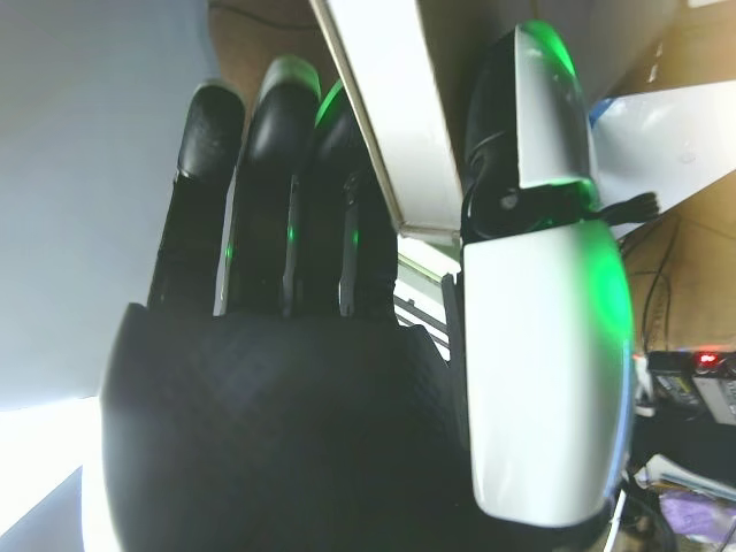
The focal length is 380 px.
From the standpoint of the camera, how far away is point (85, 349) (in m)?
0.295

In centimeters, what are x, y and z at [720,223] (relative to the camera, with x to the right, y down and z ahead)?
(66.3, -15.4, 72.1)

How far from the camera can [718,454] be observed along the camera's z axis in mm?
753

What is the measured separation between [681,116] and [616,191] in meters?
0.101

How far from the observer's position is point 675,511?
36.19 inches

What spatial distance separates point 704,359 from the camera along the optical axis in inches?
25.12

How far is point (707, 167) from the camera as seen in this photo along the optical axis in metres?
0.373

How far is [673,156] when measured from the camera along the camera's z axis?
387 millimetres

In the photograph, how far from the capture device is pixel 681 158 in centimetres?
38.3

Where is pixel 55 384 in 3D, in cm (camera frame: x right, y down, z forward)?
(-25.0, 6.3, 28.7)

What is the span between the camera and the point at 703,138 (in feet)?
1.180

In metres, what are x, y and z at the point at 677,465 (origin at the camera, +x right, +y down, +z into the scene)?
(0.660, 0.359, 0.823)

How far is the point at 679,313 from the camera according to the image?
2.287 feet
